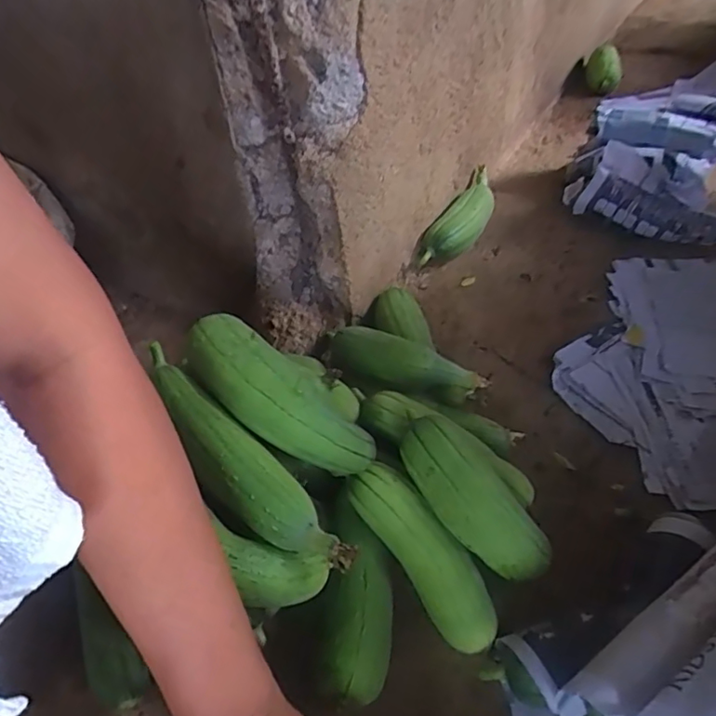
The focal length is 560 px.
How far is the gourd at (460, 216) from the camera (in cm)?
82.9
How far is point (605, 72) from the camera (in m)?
1.154
